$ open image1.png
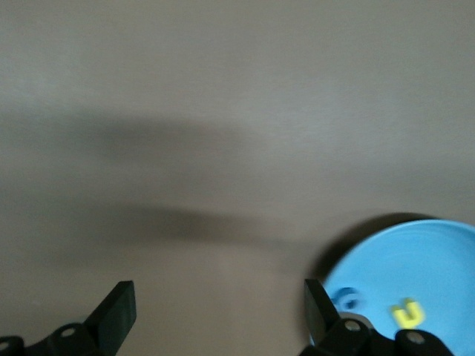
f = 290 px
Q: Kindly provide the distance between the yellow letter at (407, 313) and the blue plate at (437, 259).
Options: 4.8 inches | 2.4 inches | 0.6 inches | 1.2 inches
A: 2.4 inches
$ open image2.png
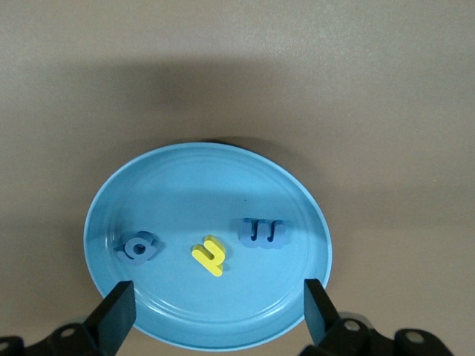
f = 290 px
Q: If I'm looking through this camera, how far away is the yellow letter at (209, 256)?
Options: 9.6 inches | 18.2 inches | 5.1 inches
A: 9.6 inches
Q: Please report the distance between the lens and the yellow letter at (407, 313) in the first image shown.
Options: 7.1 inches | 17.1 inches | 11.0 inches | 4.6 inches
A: 11.0 inches
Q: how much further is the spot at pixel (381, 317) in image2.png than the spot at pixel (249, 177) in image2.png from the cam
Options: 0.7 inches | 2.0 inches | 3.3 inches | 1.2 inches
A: 2.0 inches
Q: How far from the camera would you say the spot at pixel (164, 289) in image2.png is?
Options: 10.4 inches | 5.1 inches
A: 10.4 inches
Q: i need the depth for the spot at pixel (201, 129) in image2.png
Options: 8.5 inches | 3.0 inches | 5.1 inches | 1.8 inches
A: 8.5 inches
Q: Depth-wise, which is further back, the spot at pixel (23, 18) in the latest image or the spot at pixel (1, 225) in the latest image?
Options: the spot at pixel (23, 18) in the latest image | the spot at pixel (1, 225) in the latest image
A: the spot at pixel (1, 225) in the latest image
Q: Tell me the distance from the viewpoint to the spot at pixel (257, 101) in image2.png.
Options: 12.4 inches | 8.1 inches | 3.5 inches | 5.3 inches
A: 8.1 inches
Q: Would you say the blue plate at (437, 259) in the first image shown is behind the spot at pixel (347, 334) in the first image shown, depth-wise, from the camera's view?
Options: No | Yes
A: Yes
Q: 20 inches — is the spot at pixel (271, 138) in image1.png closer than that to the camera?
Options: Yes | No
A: Yes
